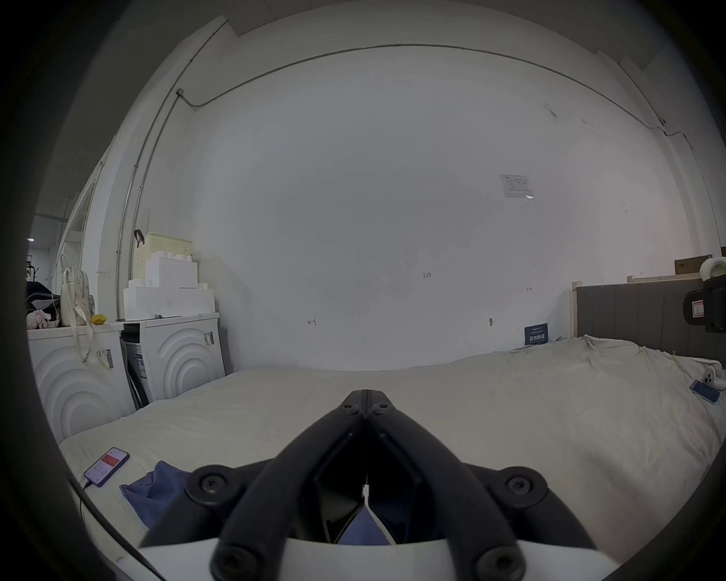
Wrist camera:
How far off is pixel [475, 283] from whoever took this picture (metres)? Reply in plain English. Pixel [475, 283] is at a depth of 1.105 m.
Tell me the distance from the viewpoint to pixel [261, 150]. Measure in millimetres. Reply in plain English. Pixel [261, 150] appears at a camera distance of 1316 mm.
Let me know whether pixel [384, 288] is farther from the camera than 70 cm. yes
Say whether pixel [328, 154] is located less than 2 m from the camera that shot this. yes
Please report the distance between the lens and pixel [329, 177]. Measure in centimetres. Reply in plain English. From the viewpoint of this photo, pixel [329, 177] is 123.2 cm away.
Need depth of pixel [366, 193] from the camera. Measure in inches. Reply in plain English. Pixel [366, 193] has a depth from the camera of 47.2 in.
